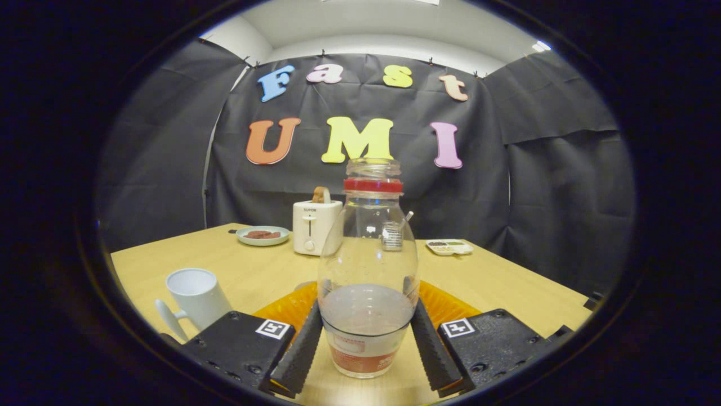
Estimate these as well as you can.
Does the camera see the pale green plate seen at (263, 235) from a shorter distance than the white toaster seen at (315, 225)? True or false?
False.

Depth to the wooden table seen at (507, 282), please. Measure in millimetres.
Around 289 millimetres.

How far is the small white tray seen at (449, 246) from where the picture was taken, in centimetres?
Around 58.8 centimetres.

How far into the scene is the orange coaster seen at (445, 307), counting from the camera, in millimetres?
Around 88 millimetres.

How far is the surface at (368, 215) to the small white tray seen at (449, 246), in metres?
Around 0.595 metres.

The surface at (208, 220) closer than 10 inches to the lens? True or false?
False.

